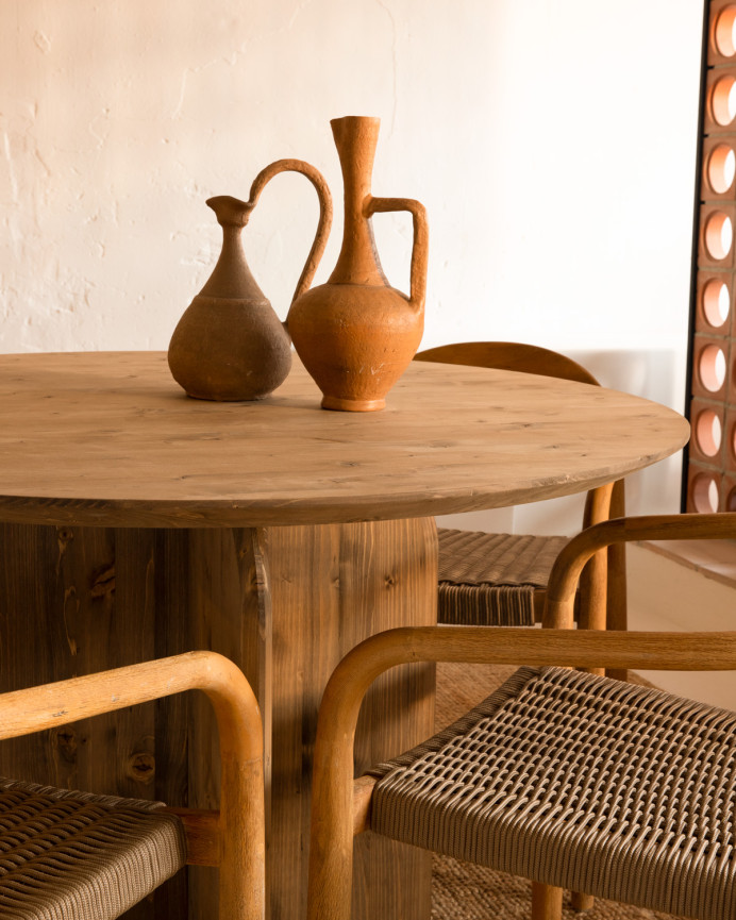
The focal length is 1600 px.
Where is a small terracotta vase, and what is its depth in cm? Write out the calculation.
Location: (360, 293)
Edge pixels: (355, 410), (370, 118)
Size in the image = √((370 − 355)² + (410 − 118)²) = 292 px
Physical size ≈ 38.1 cm
Distance from the camera = focal length × physical size ÷ size in the image = 1600 × 38.1 ÷ 292 = 208.8 cm
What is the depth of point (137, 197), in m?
3.426
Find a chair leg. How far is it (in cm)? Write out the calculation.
Location: (617, 578)
Edge pixels: (617, 680), (619, 480)
Size in the image = √((619 − 617)² + (680 − 480)²) = 200 px
Physical size ≈ 32.8 cm
Distance from the camera = focal length × physical size ÷ size in the image = 1600 × 32.8 ÷ 200 = 262.4 cm
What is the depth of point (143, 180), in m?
3.421
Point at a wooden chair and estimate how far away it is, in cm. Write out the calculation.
Location: (523, 558)
Edge pixels: (507, 341), (533, 622)
Size in the image = √((533 − 507)² + (622 − 341)²) = 282 px
Physical size ≈ 44.1 cm
Distance from the camera = focal length × physical size ÷ size in the image = 1600 × 44.1 ÷ 282 = 250.2 cm
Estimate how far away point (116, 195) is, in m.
3.412
